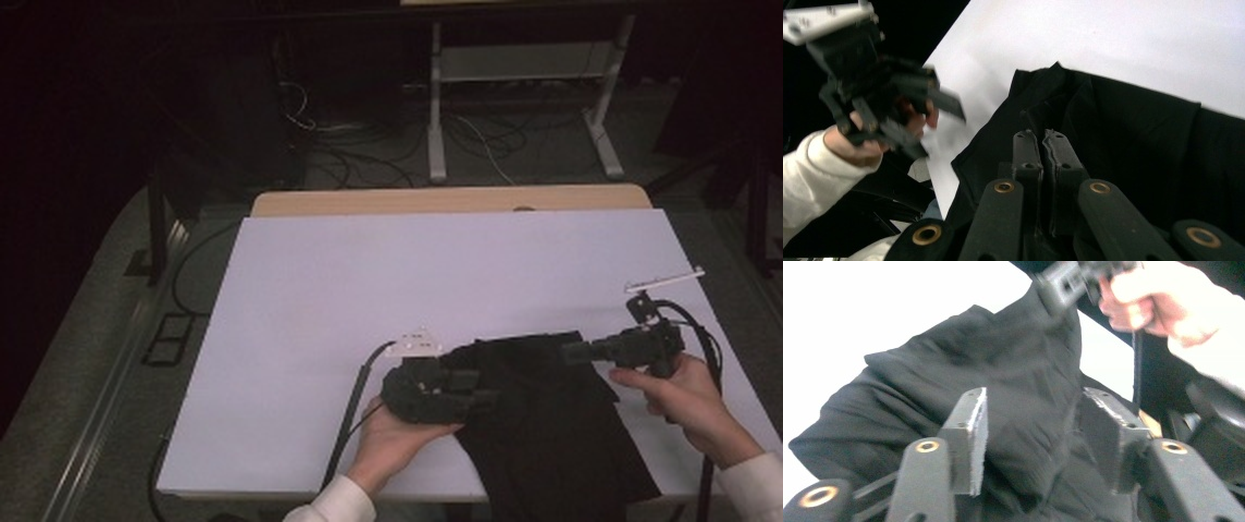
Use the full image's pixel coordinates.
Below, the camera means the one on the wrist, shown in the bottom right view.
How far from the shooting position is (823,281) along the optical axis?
0.659ft

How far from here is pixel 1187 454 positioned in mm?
63

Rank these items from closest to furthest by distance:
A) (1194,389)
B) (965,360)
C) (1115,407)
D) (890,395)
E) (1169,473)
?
(1169,473)
(1115,407)
(890,395)
(965,360)
(1194,389)

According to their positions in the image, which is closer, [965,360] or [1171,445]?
[1171,445]

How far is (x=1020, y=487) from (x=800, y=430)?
13.5cm

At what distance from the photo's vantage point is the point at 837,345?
0.17 m

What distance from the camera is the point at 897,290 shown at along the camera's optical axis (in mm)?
241

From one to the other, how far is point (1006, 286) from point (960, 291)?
95 millimetres

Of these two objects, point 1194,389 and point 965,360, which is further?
point 1194,389

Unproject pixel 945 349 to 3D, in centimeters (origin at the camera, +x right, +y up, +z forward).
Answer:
(-6.2, 3.7, 21.0)

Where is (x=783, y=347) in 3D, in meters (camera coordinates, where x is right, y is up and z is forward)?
(-0.149, 0.029, 0.152)

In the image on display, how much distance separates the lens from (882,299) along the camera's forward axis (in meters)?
0.22

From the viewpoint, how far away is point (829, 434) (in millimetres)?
113

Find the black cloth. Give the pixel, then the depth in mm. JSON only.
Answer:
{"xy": [948, 370], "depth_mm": 196}

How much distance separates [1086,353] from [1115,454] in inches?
10.95

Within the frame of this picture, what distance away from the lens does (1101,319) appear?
440 mm

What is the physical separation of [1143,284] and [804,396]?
0.29m

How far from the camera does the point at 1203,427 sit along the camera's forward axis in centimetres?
33.2
